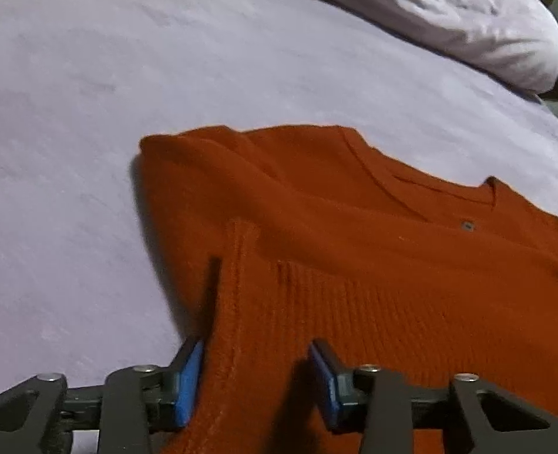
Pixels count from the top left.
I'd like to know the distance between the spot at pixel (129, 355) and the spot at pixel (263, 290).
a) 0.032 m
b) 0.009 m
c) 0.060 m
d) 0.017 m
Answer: c
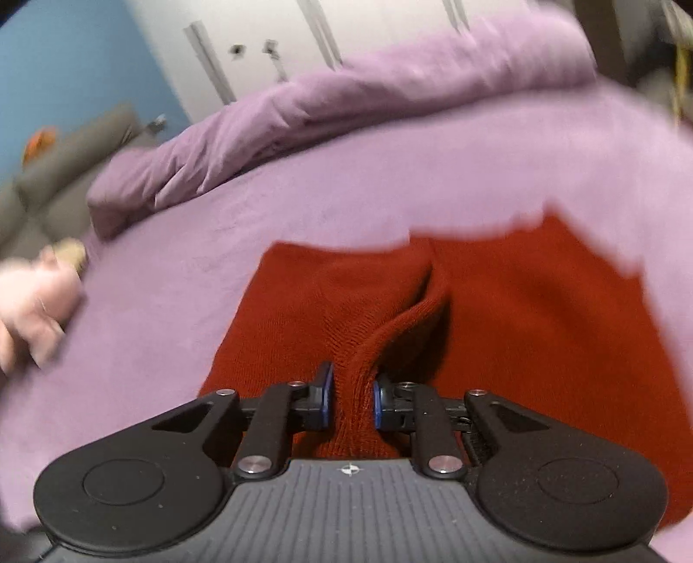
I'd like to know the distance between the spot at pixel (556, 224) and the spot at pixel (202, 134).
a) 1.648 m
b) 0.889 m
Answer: b
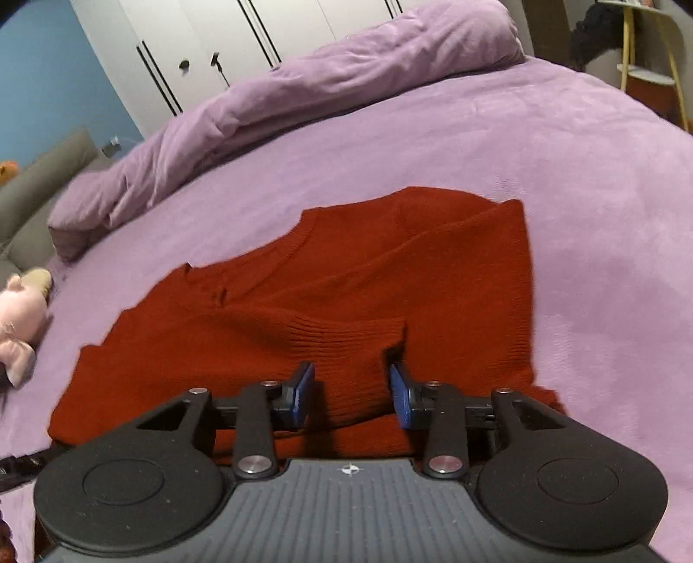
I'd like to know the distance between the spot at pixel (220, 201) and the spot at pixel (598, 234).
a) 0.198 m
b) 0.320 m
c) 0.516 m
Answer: c
